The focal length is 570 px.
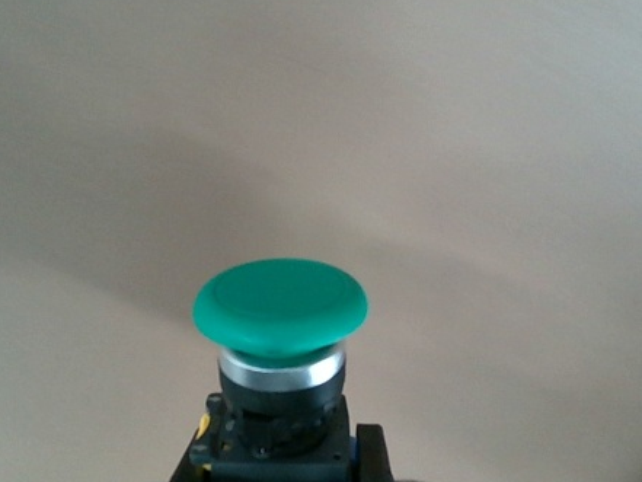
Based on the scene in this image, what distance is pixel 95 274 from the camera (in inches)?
9.25

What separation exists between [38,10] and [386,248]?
149mm

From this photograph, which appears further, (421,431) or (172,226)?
(421,431)

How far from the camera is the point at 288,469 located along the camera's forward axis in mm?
127

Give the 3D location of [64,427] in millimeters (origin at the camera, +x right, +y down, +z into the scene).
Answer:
(-124, 90, 272)

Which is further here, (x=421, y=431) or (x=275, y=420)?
(x=421, y=431)

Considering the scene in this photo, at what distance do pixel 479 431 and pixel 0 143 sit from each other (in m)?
0.231

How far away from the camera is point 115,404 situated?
0.863ft

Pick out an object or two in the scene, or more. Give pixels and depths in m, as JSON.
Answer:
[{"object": "sharp green button", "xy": [280, 309], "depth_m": 0.131}]

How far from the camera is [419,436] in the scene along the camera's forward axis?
0.831 feet

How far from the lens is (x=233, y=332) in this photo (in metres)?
0.126

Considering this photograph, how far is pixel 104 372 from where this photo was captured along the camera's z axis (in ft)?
0.840

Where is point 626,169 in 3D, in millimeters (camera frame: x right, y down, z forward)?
(107, -25, 196)

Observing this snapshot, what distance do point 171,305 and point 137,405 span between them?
0.196 feet

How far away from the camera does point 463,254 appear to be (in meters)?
0.215

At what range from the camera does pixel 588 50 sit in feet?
0.595

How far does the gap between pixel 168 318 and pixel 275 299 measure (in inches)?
4.75

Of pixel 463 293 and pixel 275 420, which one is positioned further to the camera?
pixel 463 293
